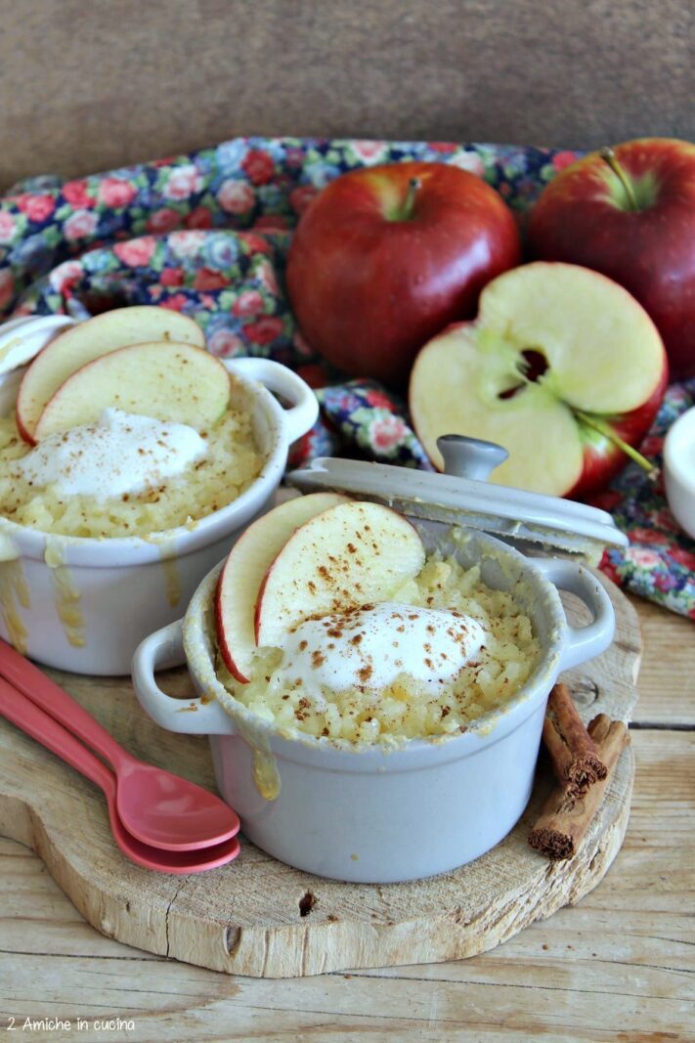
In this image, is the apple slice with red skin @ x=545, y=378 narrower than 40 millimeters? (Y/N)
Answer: N
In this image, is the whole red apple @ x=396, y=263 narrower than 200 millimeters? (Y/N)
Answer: Y
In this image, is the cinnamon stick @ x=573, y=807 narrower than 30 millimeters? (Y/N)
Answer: Y
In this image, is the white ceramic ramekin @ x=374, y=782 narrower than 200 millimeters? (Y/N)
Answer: Y
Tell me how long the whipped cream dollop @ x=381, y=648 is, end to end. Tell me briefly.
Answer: About 52 millimeters, I think.
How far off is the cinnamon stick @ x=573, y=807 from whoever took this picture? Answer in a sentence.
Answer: It's about 456 millimeters away.
